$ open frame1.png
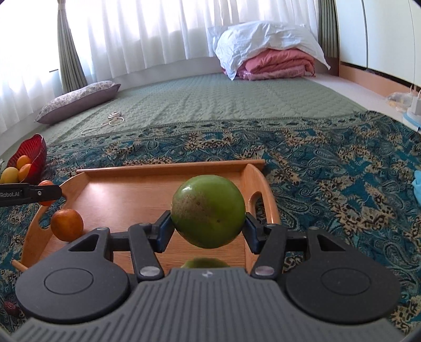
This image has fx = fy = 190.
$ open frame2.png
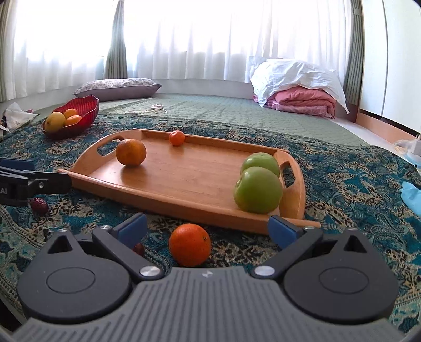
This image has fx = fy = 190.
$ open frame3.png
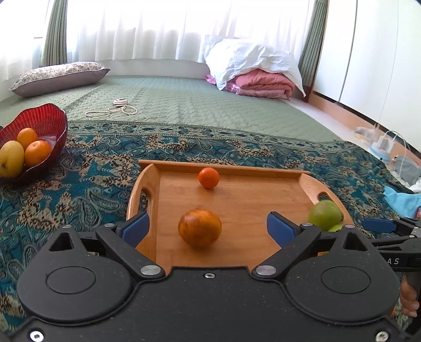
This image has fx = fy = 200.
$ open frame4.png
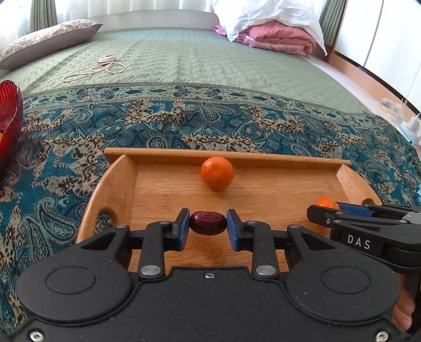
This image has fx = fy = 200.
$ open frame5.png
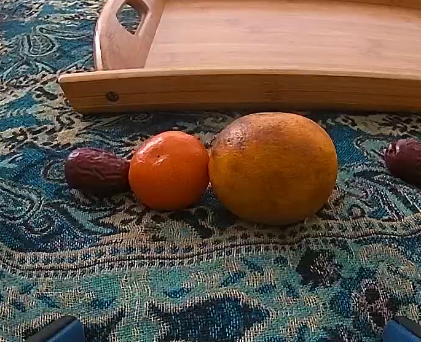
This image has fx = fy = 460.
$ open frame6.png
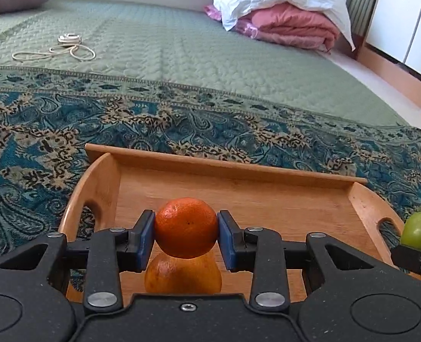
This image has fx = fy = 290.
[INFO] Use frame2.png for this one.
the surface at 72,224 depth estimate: 0.185 meters
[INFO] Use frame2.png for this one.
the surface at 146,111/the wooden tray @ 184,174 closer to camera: The wooden tray @ 184,174
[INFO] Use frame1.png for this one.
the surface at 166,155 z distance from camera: 0.412 meters
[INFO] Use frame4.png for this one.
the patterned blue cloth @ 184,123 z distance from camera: 0.307 meters
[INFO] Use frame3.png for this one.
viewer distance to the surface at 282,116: 0.933 meters
